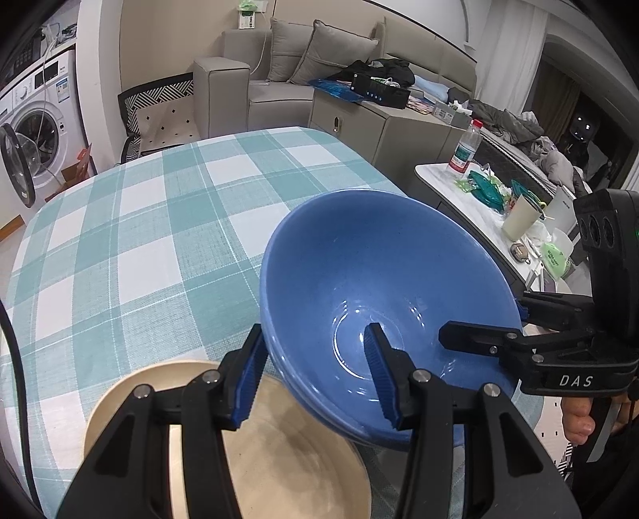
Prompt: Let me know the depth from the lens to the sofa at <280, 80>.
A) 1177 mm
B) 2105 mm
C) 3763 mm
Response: A)

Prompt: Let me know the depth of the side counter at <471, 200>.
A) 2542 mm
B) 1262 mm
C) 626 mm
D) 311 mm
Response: C)

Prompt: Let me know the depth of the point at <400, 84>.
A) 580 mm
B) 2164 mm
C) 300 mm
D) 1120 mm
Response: D)

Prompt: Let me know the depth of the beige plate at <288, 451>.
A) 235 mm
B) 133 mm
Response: B)

